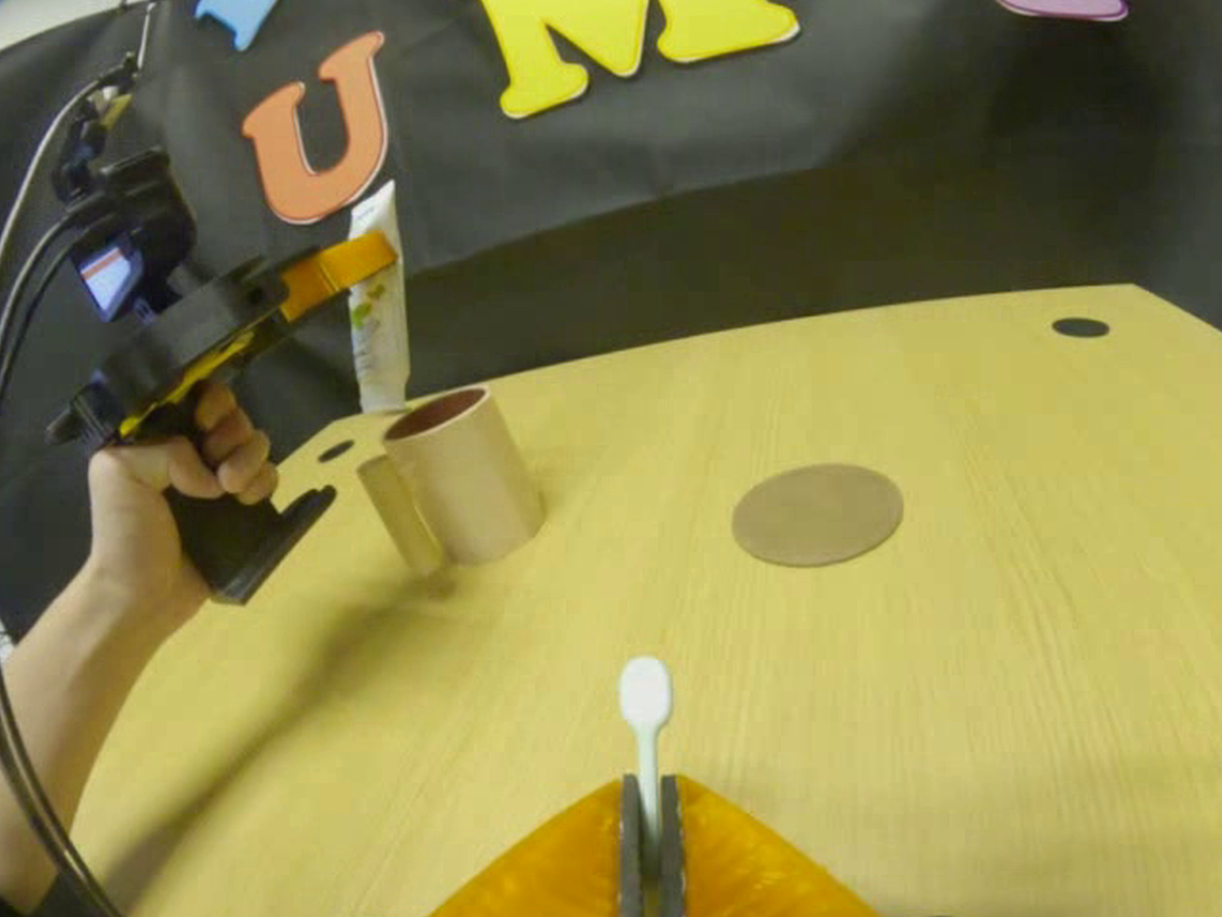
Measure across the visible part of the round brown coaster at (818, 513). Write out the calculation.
Actual size ≈ 9.8 cm
Edges: (731, 515), (902, 515)
Apparent size = 902 − 731 = 171 px
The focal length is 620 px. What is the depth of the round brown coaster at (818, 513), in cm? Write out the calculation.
Depth = focal length × actual size / apparent size = 620 × 9.8 / 171 = 35.5 cm
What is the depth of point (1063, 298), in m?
0.538
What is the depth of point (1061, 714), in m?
0.185
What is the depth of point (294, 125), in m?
0.630
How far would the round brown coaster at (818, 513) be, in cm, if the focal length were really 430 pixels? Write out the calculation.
Depth = focal length × actual size / apparent size = 430 × 9.8 / 171 = 24.6 cm
